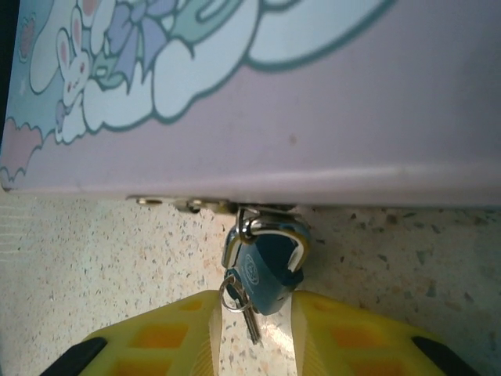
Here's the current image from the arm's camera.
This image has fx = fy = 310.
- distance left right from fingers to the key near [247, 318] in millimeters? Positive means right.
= -3
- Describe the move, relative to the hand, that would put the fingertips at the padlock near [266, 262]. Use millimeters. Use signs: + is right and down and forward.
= [+3, -20, -4]
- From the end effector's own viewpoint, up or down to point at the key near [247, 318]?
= down
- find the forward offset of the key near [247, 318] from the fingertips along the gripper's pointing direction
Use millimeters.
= 16
